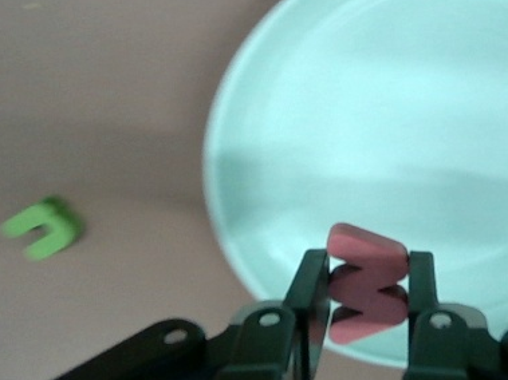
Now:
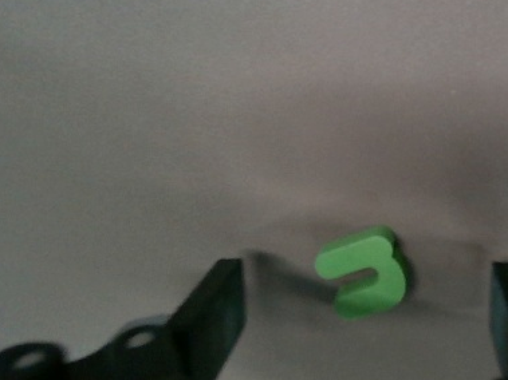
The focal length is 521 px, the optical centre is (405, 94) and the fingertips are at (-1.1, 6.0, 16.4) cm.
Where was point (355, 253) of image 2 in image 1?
[28, 218]
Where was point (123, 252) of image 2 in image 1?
out of view
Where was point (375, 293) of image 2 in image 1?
[48, 242]
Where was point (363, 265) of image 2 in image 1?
[36, 224]
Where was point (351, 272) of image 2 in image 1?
[29, 230]
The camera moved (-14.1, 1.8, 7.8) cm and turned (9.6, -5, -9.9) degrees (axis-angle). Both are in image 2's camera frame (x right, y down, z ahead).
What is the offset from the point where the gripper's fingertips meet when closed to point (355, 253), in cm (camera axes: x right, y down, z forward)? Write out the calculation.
In image 1: (28, 218)
Lens distortion: small
Without the rotation = (28, 218) rotated by (-9.6, 5, 9.9) degrees = (56, 240)
Shift in x = 56 - 355 = -299 px
Pixels from centre = 56 - 405 = -349 px
Depth = (focal length · move right - pixels from centre · move ahead) / shift = (521 · (-14.1) - (-349) · 7.8) / (-299) = (-7346.1 - (-2722.2)) / (-299) = -4623.9 / (-299) = 15.5 cm
Right of the camera = (x - centre x) · depth / focal length = (355 - 405) · 15.5 / 521 = -1.5 cm
Down from the camera = (y - centre y) · depth / focal length = (253 - 94) · 15.5 / 521 = 4.7 cm
From the fingertips = (right, down, depth) - fingertips = (-1.5, 4.7, 15.5) - (-1.1, 6.0, 16.4) = (-0.4, -1.3, -0.9) cm
Between the fingers? maybe
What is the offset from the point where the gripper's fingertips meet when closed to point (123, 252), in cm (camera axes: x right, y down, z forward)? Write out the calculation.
In image 1: out of view, so can't triangulate
Estimated depth ≈ 16.1 cm
Right of the camera = (x - centre x) · depth / focal length = (123 - 405) · 16.1 / 521 = -8.7 cm
Down from the camera = (y - centre y) · depth / focal length = (252 - 94) · 16.1 / 521 = 4.9 cm
From the fingertips = (right, down, depth) - fingertips = (-8.7, 4.9, 16.1) - (-1.1, 6.0, 16.4) = (-7.6, -1.1, -0.3) cm
Between the fingers? no
